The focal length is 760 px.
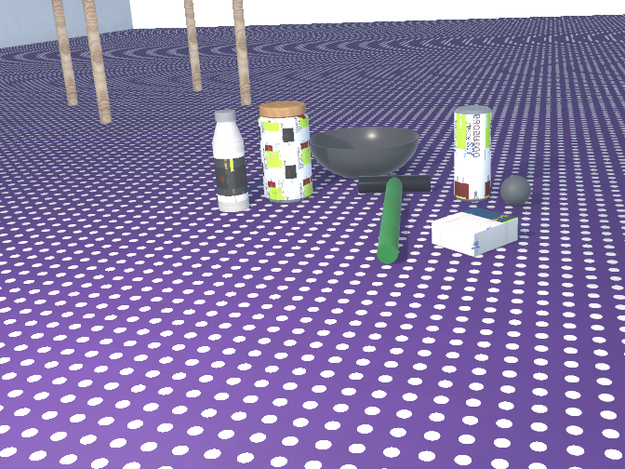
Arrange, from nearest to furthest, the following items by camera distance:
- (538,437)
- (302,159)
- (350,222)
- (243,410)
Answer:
(538,437) → (243,410) → (350,222) → (302,159)

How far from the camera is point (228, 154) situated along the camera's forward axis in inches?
43.31

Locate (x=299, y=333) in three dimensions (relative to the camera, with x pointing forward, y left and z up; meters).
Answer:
(0.730, 0.013, -0.095)

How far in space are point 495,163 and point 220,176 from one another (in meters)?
0.498

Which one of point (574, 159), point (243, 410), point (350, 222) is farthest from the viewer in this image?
point (574, 159)

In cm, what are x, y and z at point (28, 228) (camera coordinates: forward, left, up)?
(111.0, 40.4, 0.9)

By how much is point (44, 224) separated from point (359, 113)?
3.076ft

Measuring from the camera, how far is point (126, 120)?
1949 millimetres

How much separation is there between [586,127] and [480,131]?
608mm

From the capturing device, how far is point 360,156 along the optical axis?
47.36 inches

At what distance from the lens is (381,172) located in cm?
124.0

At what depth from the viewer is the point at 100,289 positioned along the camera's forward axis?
86.9 cm

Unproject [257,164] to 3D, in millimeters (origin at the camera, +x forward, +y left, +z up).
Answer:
(1412, 102, 129)

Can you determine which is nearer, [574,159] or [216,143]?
[216,143]

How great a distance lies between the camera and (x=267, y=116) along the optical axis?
112.1 centimetres

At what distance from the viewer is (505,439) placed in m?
0.543

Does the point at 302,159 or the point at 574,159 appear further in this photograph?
the point at 574,159

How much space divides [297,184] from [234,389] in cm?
54.9

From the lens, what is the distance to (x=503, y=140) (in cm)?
149.4

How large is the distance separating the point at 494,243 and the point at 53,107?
1.675 metres

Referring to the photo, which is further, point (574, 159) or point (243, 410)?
point (574, 159)

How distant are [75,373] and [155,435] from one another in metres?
0.140

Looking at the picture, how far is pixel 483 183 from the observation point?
1096 millimetres
